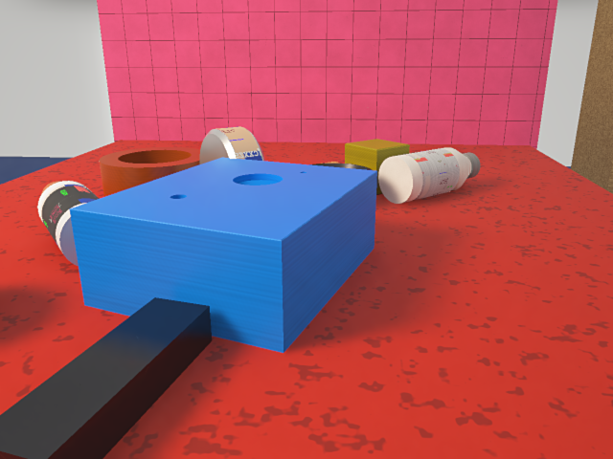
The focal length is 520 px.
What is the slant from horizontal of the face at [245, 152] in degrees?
about 54 degrees
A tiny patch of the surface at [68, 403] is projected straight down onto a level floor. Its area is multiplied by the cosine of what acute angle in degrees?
about 0 degrees
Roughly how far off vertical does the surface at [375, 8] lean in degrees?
about 0 degrees
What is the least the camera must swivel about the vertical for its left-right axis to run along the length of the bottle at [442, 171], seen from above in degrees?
about 36 degrees
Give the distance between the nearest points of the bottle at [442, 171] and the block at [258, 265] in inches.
about 4.9 inches
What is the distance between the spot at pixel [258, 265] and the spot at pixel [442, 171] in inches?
about 13.4 inches
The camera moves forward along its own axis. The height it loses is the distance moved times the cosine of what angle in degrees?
about 71 degrees
